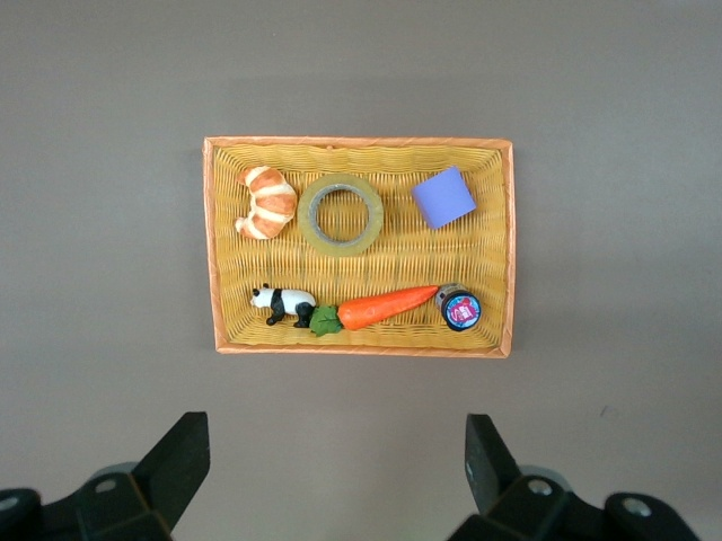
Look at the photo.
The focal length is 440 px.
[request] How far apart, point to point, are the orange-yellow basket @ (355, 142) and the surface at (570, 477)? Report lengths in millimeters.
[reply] 587mm
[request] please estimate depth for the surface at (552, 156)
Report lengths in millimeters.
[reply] 611mm
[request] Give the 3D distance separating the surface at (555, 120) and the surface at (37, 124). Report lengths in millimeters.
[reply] 733mm
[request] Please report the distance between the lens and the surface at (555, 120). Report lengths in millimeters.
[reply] 605mm
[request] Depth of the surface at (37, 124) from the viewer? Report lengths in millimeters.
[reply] 619mm
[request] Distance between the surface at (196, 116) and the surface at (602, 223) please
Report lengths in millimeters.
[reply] 596mm
